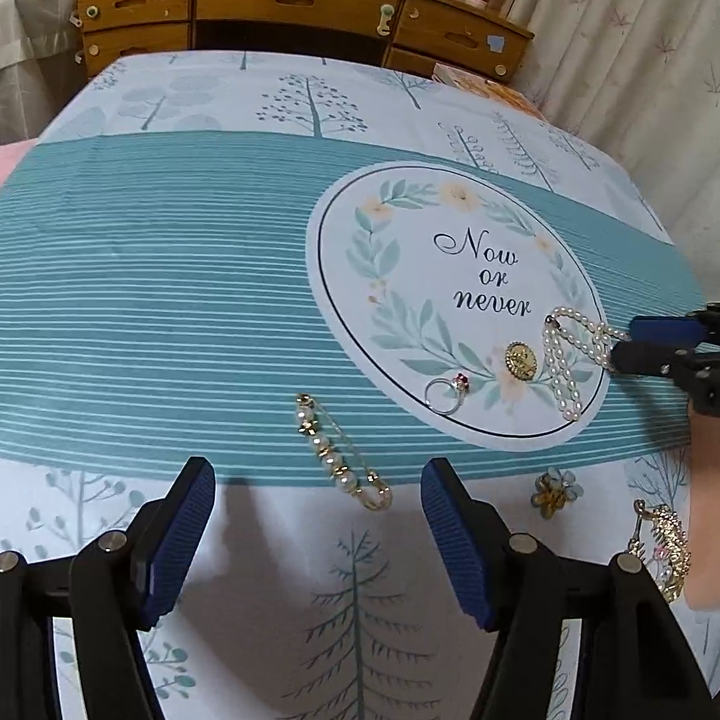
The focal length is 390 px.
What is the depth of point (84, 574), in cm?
6.2
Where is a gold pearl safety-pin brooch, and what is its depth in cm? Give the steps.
Location: (309, 415)
Edges: (295, 404), (382, 509)
Span in the image = √((382 − 295)² + (509 − 404)²) = 136 px
Actual span ≈ 5.3 cm
Depth = focal length × actual span ÷ span in the image = 390 × 5.3 ÷ 136 = 15.2 cm
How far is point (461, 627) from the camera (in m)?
0.12
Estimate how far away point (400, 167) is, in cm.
24.0
